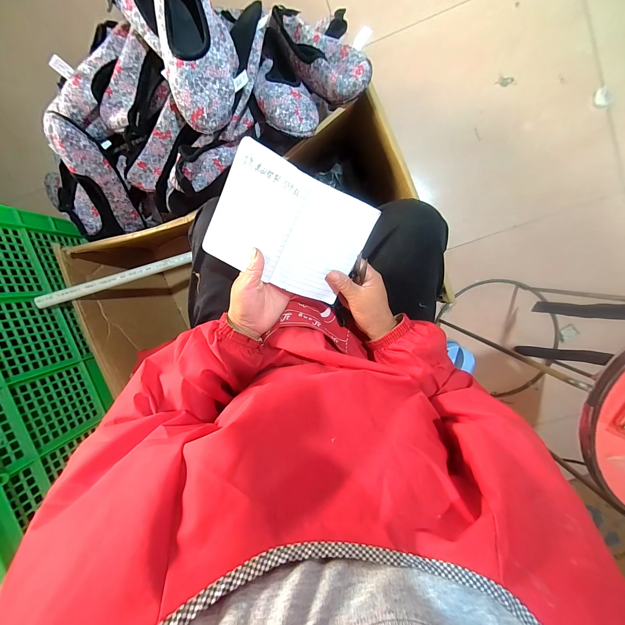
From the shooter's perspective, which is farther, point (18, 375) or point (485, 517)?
point (18, 375)

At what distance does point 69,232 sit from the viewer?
0.686 meters

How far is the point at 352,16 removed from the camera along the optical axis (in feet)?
2.411

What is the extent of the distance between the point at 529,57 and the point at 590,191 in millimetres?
401

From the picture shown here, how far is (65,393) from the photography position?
0.562 m

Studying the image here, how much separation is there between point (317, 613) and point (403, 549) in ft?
0.217

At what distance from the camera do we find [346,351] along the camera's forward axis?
425 millimetres

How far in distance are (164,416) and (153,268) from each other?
0.447 metres

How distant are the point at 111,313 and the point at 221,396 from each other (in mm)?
495

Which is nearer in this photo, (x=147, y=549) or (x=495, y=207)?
(x=147, y=549)

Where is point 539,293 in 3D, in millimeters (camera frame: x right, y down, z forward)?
(638, -54, 757)

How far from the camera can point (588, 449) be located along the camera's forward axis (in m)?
0.353

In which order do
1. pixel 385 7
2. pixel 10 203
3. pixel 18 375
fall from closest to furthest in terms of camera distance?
1. pixel 18 375
2. pixel 385 7
3. pixel 10 203

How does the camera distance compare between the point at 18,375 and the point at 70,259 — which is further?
the point at 70,259

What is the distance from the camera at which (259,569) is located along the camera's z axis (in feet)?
0.535

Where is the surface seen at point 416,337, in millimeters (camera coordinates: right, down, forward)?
(147, 35, 381)

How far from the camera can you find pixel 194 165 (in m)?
0.482

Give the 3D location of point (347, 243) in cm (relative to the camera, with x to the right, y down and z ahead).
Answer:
(4.9, -9.6, 37.8)

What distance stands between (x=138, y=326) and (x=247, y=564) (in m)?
0.705

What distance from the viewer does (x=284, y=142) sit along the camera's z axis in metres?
0.599

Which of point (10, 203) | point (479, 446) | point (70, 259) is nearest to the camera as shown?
point (479, 446)

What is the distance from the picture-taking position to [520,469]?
0.244 metres

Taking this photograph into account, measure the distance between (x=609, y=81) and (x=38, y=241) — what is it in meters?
1.582
